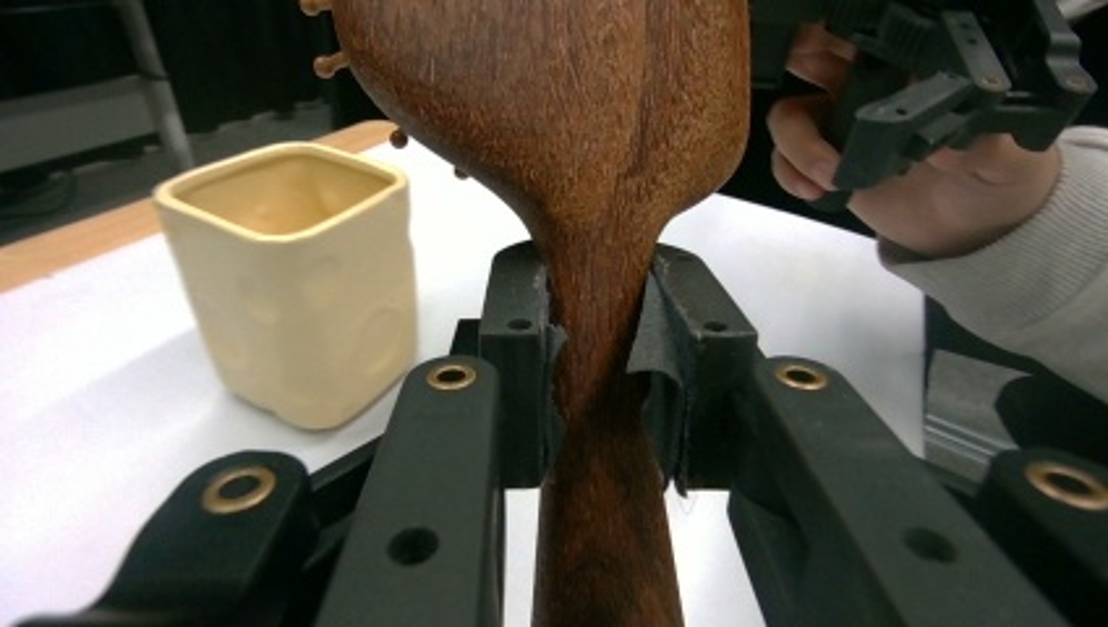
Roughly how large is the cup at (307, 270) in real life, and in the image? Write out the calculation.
Physical size ≈ 13.4 cm
Opposite edges: (266, 146), (355, 414)
Size in the image = √((355 − 266)² + (414 − 146)²) = 282 px
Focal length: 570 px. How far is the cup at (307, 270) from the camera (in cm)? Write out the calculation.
Distance from the camera = focal length × physical size ÷ size in the image = 570 × 13.4 ÷ 282 = 27.1 cm
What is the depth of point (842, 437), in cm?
6.4
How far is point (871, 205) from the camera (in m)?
0.274
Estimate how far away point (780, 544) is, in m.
0.070
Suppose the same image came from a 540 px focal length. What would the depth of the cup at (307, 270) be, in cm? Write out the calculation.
Distance from the camera = focal length × physical size ÷ size in the image = 540 × 13.4 ÷ 282 = 25.7 cm
